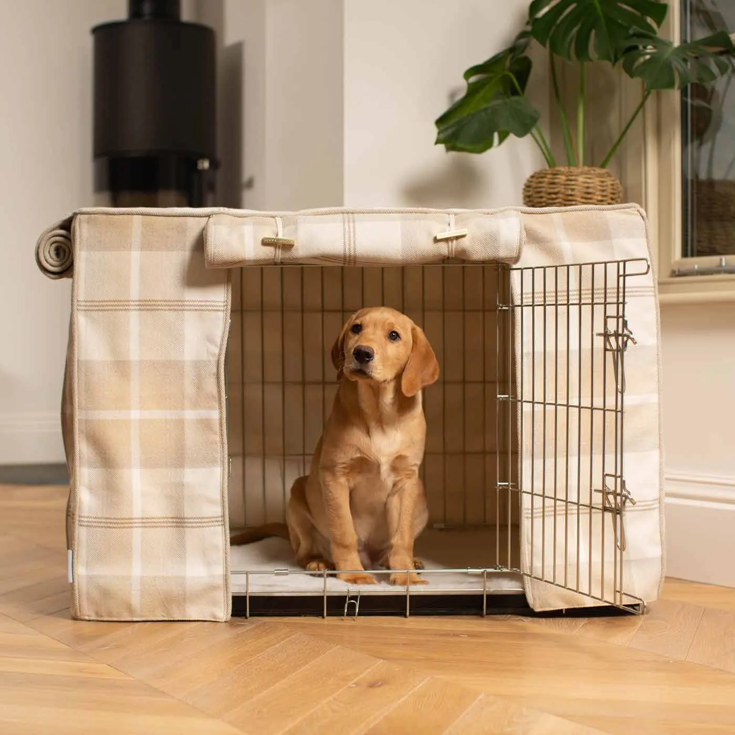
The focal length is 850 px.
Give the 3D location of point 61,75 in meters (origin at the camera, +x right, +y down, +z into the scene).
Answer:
(-1.51, -1.44, 4.20)

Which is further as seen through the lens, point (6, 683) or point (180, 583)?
point (180, 583)

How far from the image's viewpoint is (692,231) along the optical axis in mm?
2586

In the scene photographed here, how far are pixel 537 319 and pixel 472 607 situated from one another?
715 millimetres

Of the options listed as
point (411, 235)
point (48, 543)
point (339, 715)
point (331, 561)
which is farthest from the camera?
point (48, 543)

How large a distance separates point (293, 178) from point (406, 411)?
4.69 ft

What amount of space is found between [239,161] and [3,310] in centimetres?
136

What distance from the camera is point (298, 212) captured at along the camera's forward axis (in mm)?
1995

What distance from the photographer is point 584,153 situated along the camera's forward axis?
296 centimetres

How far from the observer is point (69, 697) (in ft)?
5.13

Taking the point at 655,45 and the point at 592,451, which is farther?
the point at 655,45

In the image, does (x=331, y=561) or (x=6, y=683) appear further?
(x=331, y=561)

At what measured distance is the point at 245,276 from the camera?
2811 mm

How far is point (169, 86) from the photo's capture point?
3617mm

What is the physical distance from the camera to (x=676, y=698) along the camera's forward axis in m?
1.57

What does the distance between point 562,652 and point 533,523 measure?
311 millimetres

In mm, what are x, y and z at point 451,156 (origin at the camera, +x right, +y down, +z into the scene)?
(293, -733, 2955)

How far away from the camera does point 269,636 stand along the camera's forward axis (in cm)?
190

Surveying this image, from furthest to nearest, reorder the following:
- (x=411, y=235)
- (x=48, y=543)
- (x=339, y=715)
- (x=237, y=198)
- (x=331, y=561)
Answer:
(x=237, y=198)
(x=48, y=543)
(x=331, y=561)
(x=411, y=235)
(x=339, y=715)

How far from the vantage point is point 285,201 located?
334 centimetres

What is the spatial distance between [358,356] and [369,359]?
3 cm

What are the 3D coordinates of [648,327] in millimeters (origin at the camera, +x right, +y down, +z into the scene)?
(676, -97, 2047)

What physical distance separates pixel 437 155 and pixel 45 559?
1.84 m
